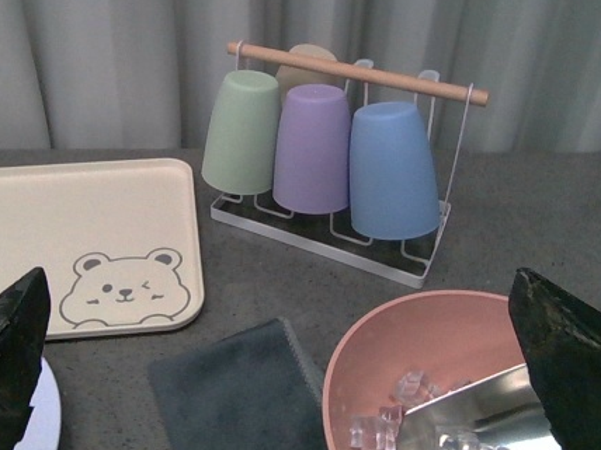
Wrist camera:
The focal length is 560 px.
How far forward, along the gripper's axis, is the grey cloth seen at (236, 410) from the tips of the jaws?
0.178 m
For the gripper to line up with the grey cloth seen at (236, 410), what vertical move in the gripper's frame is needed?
0.286 m down
